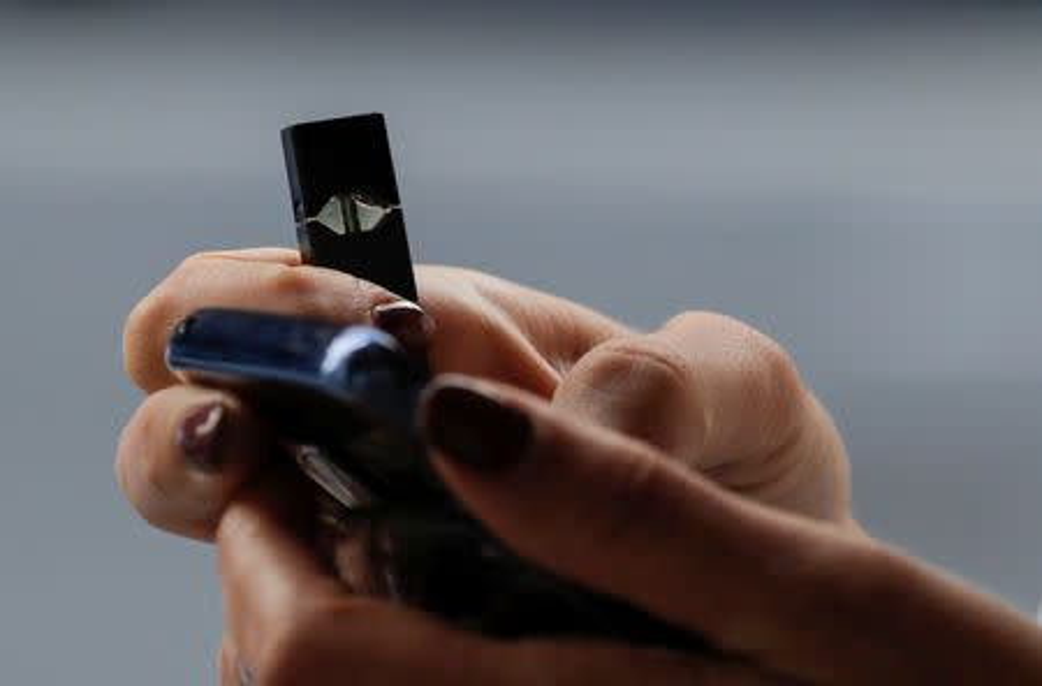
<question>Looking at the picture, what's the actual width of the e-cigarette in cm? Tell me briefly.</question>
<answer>The e-cigarette is approximately 1.6 centimetres in width.</answer>
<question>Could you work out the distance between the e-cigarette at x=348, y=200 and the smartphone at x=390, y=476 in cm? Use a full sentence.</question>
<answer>Taking depth into account, the e-cigarette at x=348, y=200 and the smartphone at x=390, y=476 are 7.5 centimetres apart.</answer>
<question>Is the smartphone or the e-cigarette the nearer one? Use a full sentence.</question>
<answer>Of the two, the smartphone and the e-cigarette, the one nearest the camera is the smartphone.</answer>
